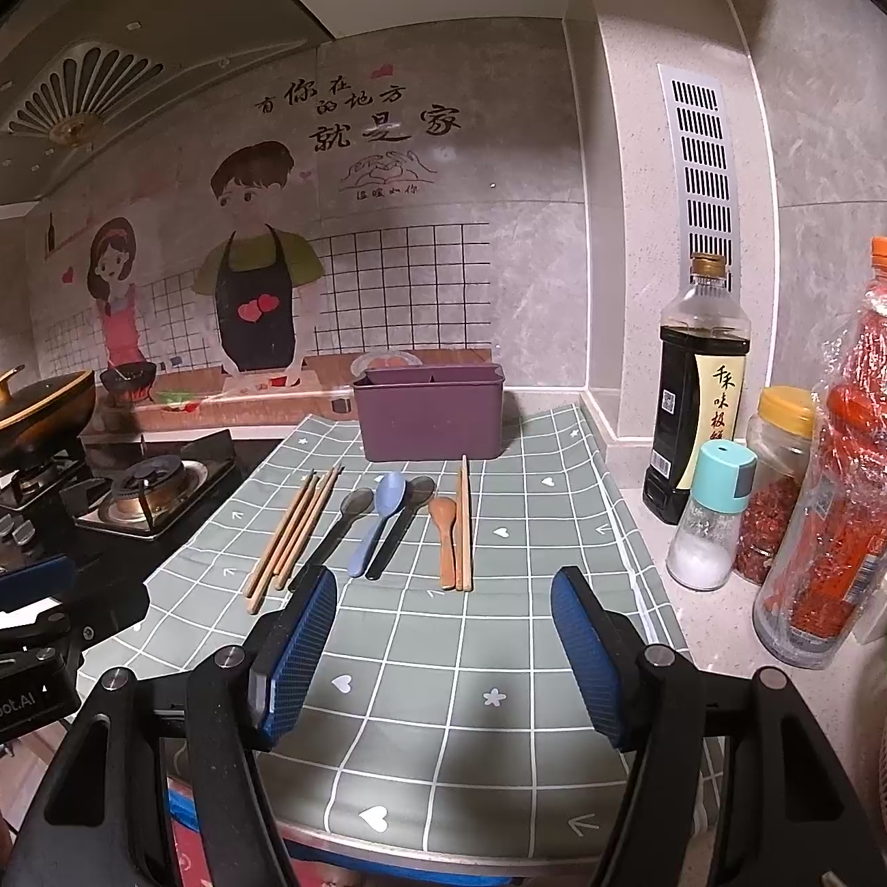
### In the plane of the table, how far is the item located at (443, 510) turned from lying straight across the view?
89 degrees

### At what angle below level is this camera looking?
23 degrees

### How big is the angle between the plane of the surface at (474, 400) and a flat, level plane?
89 degrees

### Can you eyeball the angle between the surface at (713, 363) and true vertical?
1 degree

